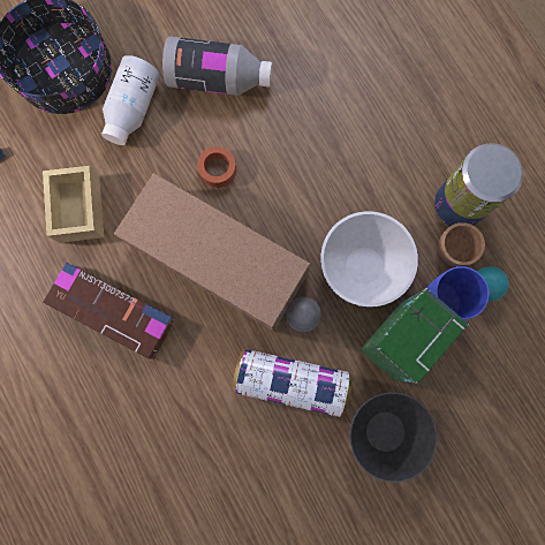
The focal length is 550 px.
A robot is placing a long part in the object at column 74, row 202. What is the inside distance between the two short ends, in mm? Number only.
68
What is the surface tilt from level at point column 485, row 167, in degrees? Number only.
0
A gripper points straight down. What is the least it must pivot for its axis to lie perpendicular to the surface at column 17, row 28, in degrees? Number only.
86
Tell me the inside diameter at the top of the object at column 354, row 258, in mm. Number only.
108
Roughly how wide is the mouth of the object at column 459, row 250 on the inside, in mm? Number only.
45
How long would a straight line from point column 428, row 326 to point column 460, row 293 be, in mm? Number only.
148
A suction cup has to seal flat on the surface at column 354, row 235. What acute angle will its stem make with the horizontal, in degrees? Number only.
46
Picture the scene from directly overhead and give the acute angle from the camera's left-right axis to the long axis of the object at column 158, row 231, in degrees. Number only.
31
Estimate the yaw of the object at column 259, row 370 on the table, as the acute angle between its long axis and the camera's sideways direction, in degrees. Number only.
13
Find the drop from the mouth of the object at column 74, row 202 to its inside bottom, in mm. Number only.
30
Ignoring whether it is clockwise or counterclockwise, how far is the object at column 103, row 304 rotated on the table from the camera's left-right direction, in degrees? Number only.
28
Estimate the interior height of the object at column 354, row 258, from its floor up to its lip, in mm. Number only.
44
